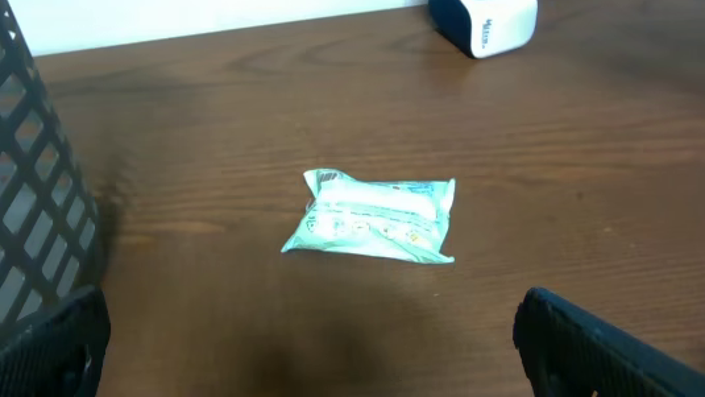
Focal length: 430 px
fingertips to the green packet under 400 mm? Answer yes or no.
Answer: yes
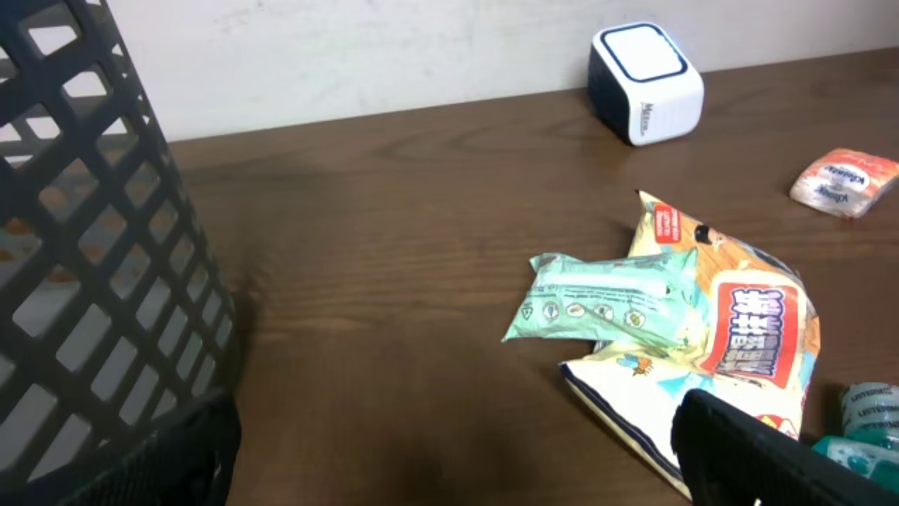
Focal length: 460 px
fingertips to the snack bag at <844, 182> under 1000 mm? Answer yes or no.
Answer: yes
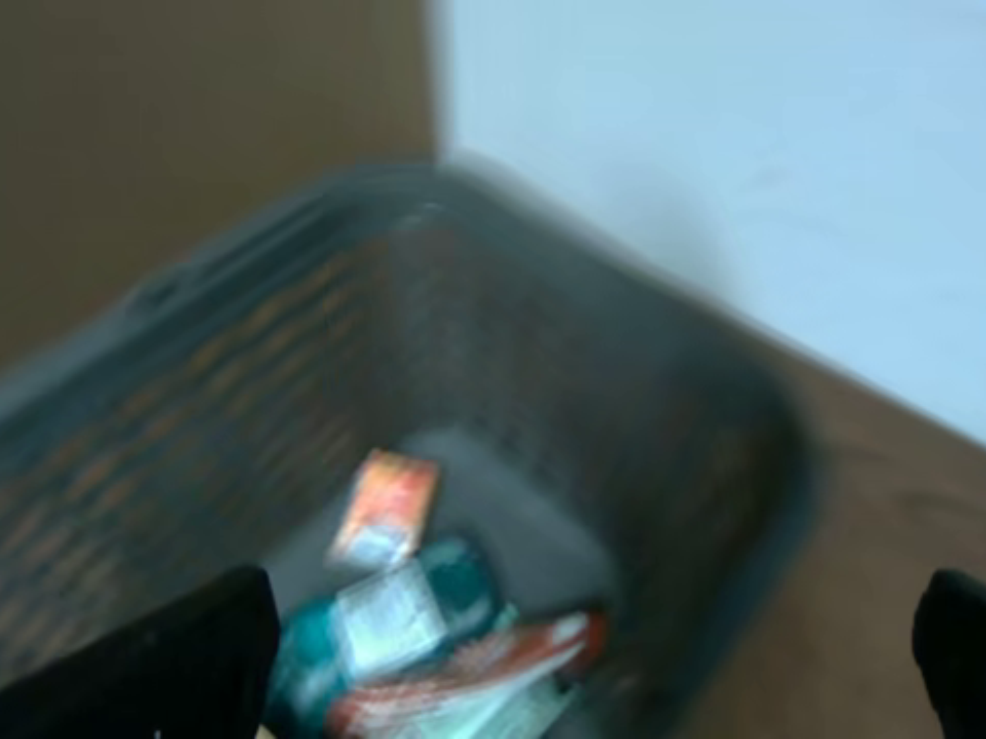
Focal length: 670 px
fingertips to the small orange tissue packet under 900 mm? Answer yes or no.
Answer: yes
